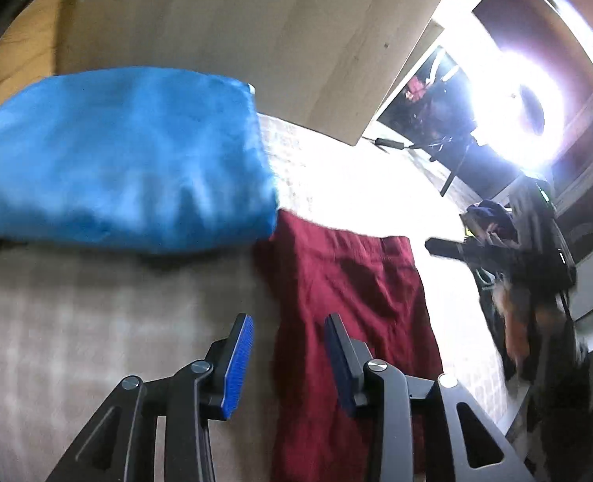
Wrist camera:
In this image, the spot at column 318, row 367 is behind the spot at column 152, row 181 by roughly 0.028 m.
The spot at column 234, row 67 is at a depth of 0.273 m.
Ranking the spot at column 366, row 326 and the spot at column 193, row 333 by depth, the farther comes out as the spot at column 366, row 326.
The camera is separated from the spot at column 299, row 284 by 0.164 m.
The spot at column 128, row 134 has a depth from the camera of 0.114 m.
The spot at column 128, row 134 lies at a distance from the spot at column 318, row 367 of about 0.194 m.
